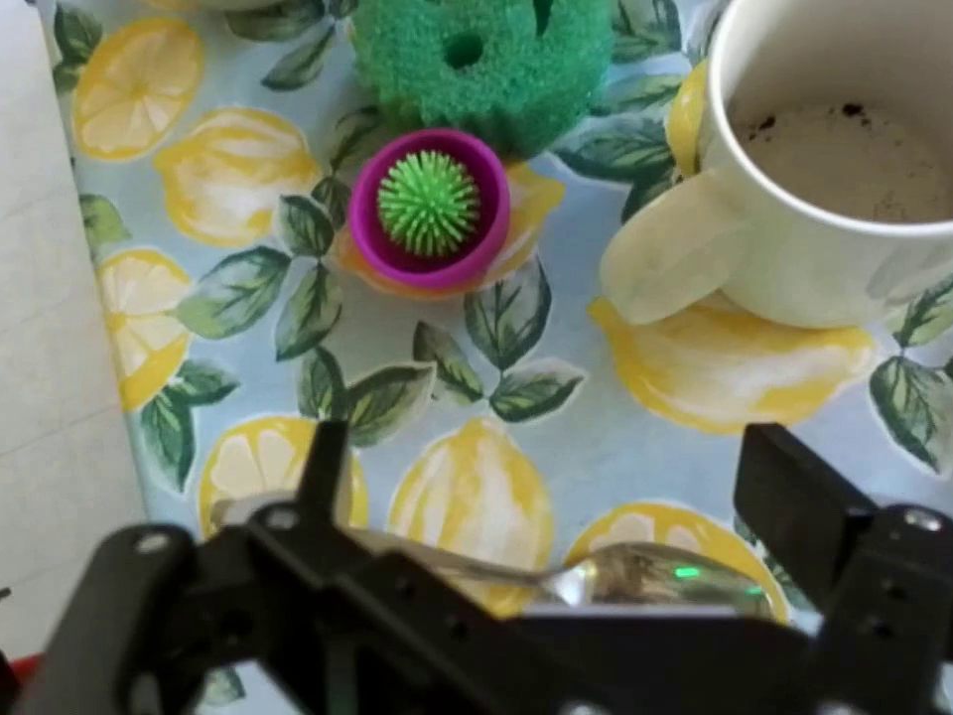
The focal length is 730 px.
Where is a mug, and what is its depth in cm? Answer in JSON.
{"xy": [929, 66], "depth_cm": 22.2}
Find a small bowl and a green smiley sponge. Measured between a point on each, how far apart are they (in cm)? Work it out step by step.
Small bowl: pixel (435, 274), depth ≈ 25.8 cm
Green smiley sponge: pixel (487, 68), depth ≈ 26.2 cm
Gap in the image plane ≈ 7.7 cm
Depth gap = 26.2 - 25.8 = 0.4 cm
Straight-line distance = √(gap in the image plane² + depth gap²) = √(7.7² + 0.4²) = 7.7 cm
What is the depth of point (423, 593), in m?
0.090
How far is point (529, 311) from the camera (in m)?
0.278
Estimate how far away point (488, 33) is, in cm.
26.6
